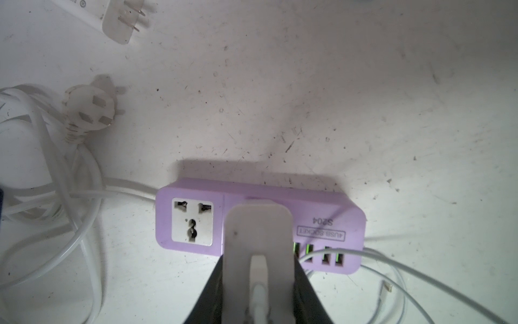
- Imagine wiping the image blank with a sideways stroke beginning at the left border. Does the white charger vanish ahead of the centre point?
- yes
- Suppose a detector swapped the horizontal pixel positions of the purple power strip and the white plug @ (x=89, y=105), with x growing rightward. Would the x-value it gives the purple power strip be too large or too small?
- too small
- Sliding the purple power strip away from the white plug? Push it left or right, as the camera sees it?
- right
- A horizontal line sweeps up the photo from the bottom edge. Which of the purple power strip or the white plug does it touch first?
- the purple power strip
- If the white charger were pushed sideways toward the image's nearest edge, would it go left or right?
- left
